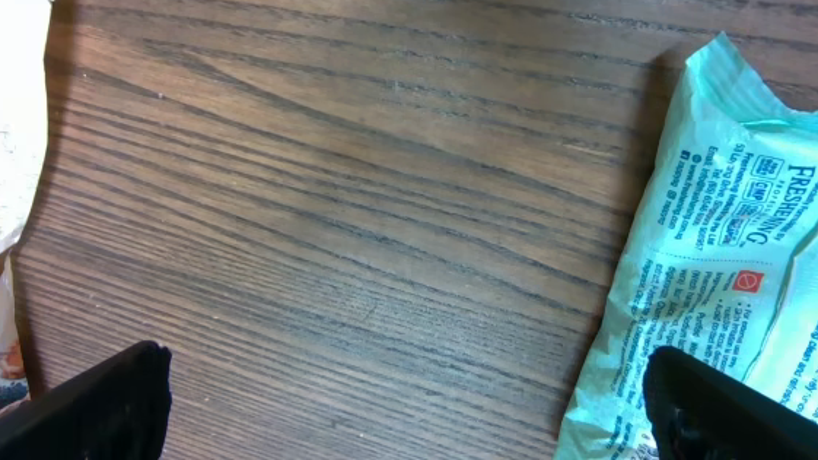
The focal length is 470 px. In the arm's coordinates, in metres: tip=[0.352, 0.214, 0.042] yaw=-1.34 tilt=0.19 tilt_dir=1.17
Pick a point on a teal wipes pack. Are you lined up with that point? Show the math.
Teal wipes pack: at (751, 278)
Spot straight below the gripper: (444, 262)
Error right in the picture ≈ 0.069 m
Error up in the picture ≈ 0.015 m (measured in the arm's xy plane; from this camera angle, the point appears below the landing spot)
Picture right, in the arm's axes = (cos(yaw), sin(yaw)) = (cos(-1.34), sin(-1.34)) = (0.229, -0.973)
Picture up, in the arm's axes = (-sin(yaw), cos(yaw)) = (0.973, 0.229)
Move = error right × picture right + error up × picture up = 0.069 × (0.229, -0.973) + 0.015 × (0.973, 0.229) = (0.030, -0.064) m
New position = tip + move = (0.352, 0.214) + (0.030, -0.064) = (0.382, 0.150) m
Distance to move = √(0.030² + (-0.064)²) = 0.071 m
Lined up (within 0.02 m)? 0.071 ≥ 0.02, so no
